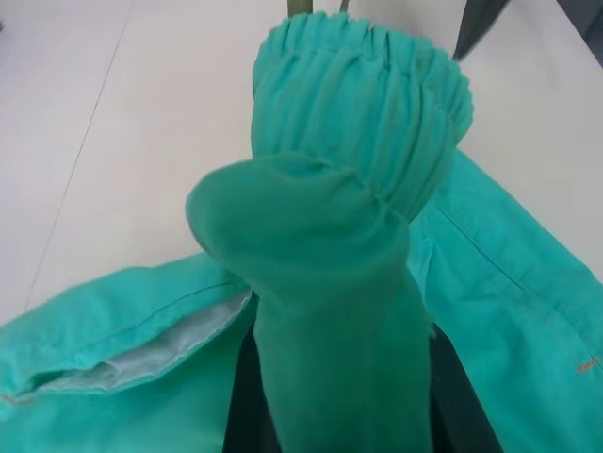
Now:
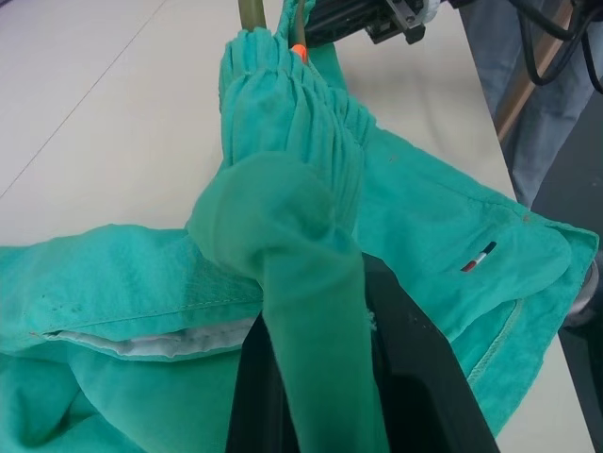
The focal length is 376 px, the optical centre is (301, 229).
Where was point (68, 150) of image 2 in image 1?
[93, 185]
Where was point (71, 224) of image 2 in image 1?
[119, 267]
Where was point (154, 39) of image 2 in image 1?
[143, 33]
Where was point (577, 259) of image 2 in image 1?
out of view
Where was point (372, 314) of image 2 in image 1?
on the gripper
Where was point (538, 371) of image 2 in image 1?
out of view
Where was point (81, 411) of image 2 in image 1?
out of view
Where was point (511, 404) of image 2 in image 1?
out of view
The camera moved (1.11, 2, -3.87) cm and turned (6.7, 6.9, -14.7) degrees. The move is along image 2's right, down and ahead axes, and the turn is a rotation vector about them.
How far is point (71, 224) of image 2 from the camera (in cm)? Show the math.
Match in image 1: (119, 267)
Lens distortion: small
Without the rotation = (119, 267) rotated by (-6.7, -6.9, 14.7) degrees = (47, 258)
Parallax in y = 258 - 224 = 34 px
Pixels from centre = 258 - 229 = 29 px
Depth = (focal length * move down - pixels from centre * move ahead) / parallax = (376 * 2 - 29 * (-3.87)) / 34 = (752 - (-112.23)) / 34 = 864.23 / 34 = 25.4 cm
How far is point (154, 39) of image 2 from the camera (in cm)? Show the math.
Match in image 1: (143, 33)
Lens distortion: small
Without the rotation = (143, 33) rotated by (-6.7, -6.9, 14.7) degrees = (149, 39)
Parallax in x = 149 - 154 = -5 px, too small to triangulate
Depth ≈ 41.0 cm
